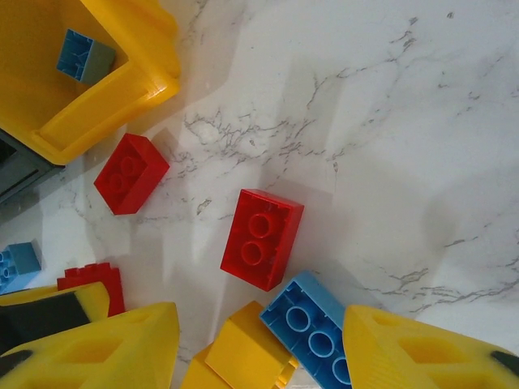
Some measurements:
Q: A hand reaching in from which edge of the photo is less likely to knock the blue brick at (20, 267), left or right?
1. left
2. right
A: 2.
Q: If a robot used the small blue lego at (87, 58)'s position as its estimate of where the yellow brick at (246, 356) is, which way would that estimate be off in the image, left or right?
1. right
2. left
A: 2.
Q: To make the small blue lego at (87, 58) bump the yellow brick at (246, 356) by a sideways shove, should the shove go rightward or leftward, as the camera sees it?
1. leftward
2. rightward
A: 2.
